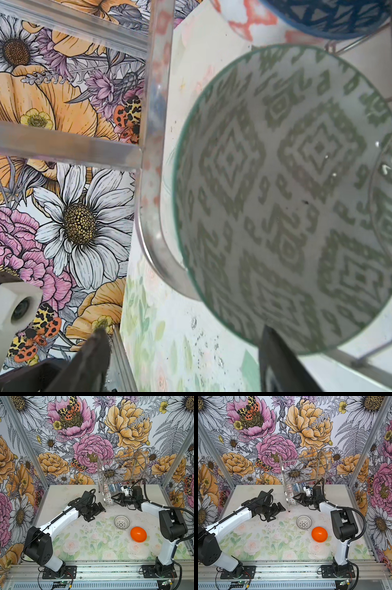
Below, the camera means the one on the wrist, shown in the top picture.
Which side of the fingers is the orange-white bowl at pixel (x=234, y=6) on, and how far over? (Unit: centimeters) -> right by 2.6 cm
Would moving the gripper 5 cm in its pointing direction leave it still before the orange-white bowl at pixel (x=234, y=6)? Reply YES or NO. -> YES
